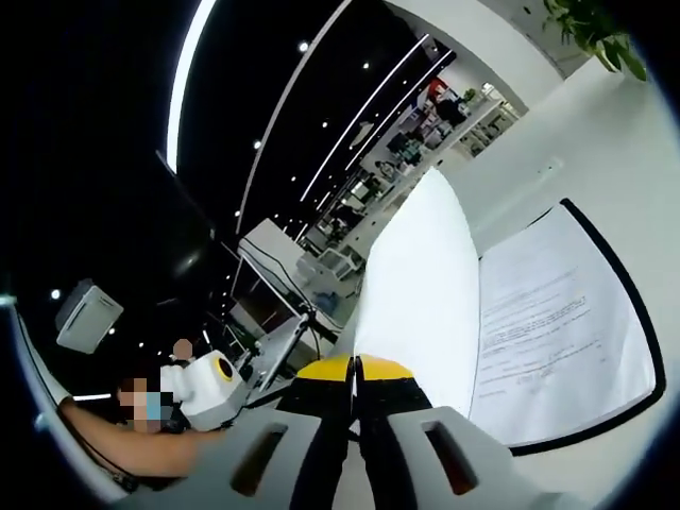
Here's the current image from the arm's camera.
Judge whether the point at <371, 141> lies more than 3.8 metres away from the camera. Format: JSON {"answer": true}
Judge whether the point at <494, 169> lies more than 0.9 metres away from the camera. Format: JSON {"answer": false}
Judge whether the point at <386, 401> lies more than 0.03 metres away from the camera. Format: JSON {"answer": true}
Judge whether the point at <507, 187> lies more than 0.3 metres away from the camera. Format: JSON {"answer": true}
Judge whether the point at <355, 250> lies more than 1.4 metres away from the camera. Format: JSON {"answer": true}
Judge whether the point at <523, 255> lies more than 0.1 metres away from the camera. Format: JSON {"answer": true}
